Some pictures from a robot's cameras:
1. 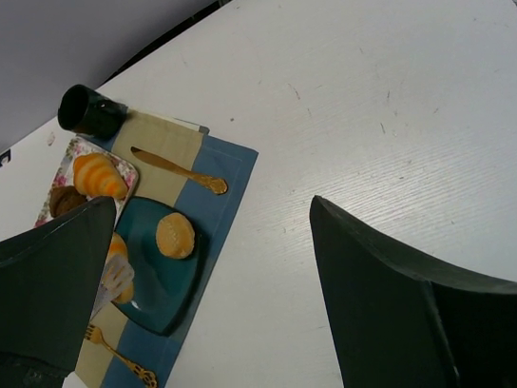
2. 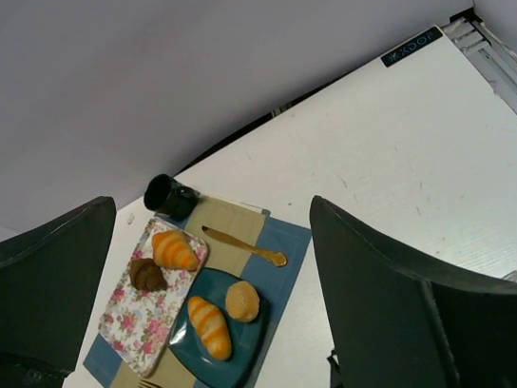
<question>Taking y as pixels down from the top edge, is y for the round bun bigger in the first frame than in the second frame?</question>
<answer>no</answer>
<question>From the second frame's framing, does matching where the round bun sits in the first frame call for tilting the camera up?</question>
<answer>no</answer>
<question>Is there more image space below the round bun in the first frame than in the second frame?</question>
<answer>yes</answer>
